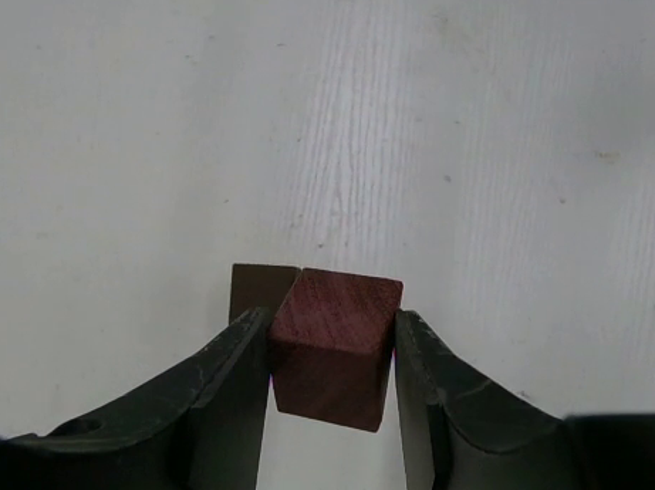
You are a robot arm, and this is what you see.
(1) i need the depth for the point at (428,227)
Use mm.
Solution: 314 millimetres
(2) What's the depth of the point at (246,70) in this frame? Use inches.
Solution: 13.5 inches
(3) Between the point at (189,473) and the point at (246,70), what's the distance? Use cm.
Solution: 29.9 centimetres
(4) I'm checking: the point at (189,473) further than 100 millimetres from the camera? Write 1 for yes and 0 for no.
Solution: 0
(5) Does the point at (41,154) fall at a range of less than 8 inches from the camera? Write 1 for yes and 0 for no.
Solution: 0
